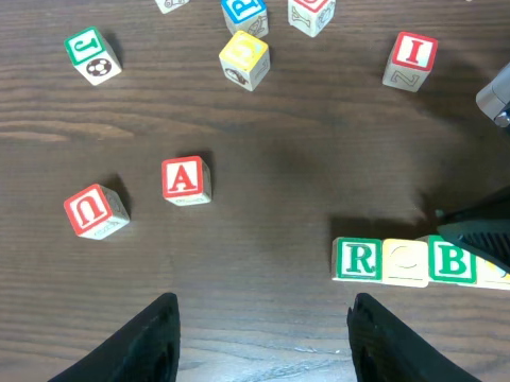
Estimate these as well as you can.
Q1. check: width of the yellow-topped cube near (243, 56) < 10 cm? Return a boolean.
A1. True

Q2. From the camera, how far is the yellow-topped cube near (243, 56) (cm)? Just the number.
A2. 27.4

